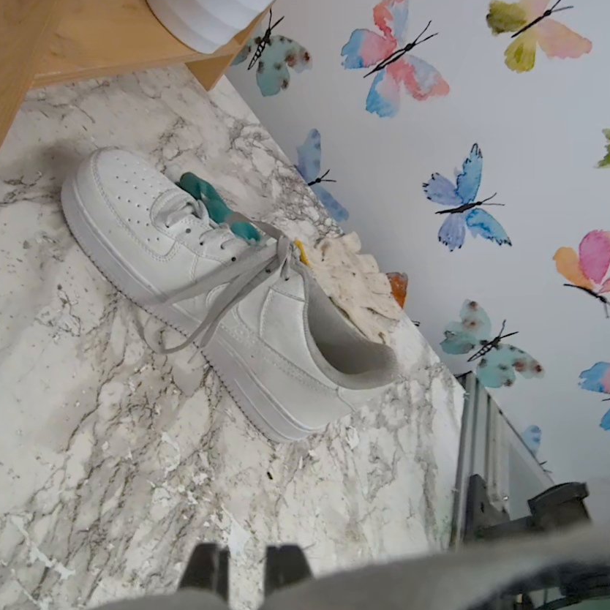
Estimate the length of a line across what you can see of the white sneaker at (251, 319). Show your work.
Real size ≈ 26.5 cm
Edges: (97, 151), (341, 417)
Apparent size = √((341 - 97)² + (417 - 151)²) = 361 px
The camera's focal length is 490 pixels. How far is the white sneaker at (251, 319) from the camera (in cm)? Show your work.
Depth = focal length · real size / apparent size = 490 · 26.5 / 361 = 36.0 cm
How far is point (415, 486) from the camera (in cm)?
53.0
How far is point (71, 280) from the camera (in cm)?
36.1
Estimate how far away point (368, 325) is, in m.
0.631
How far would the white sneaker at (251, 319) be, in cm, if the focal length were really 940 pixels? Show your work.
Depth = focal length · real size / apparent size = 940 · 26.5 / 361 = 69.0 cm
